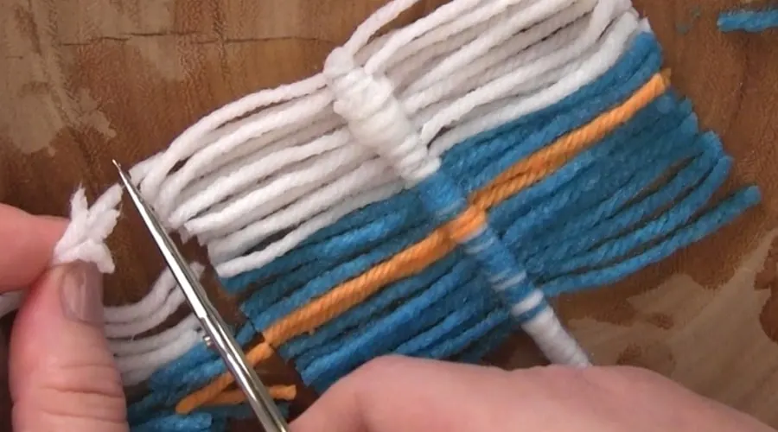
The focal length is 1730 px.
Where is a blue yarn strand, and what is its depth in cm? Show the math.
Pixel: (660, 249)
Opposite edges: (549, 295), (760, 197)
Size in pixels = √((760 - 549)² + (295 - 197)²) = 233 px
True size ≈ 4.5 cm
Depth = focal length · true size / size in pixels = 1730 · 4.5 / 233 = 33.4 cm
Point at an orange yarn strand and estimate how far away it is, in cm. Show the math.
Pixel: (435, 240)
Opposite edges: (175, 409), (666, 81)
Size in pixels = √((666 - 175)² + (409 - 81)²) = 590 px
True size ≈ 10.8 cm
Depth = focal length · true size / size in pixels = 1730 · 10.8 / 590 = 31.7 cm
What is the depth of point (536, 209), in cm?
32.1
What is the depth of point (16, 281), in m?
0.299
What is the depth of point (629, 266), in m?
0.329
